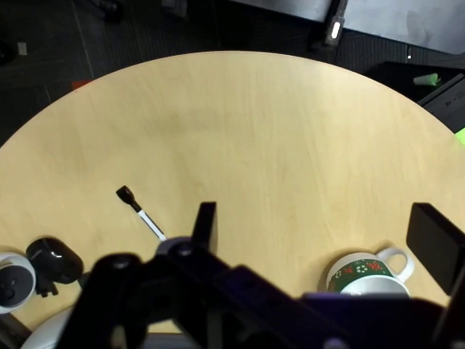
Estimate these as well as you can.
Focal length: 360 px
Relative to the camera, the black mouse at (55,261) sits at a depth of 0.575 m.
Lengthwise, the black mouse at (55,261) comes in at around 0.095 m.
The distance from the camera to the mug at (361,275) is 0.538 m.
